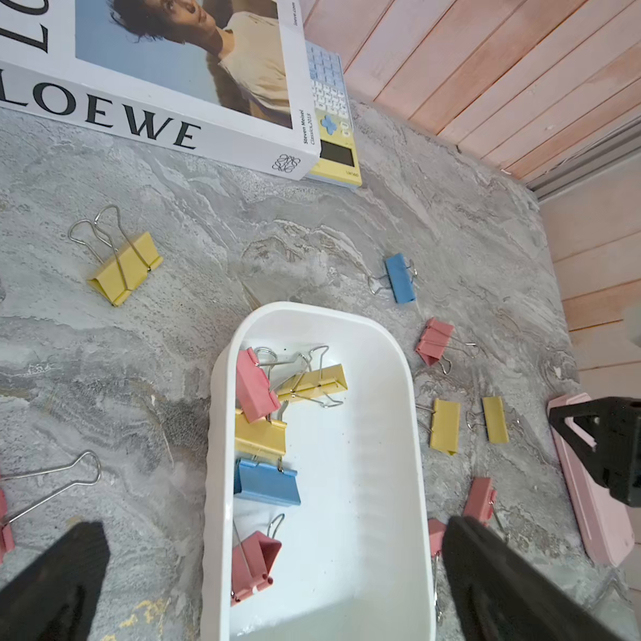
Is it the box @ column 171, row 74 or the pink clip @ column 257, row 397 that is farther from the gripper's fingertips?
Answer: the box
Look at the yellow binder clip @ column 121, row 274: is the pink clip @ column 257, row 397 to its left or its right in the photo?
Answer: right
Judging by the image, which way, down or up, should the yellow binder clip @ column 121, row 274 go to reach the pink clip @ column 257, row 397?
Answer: down
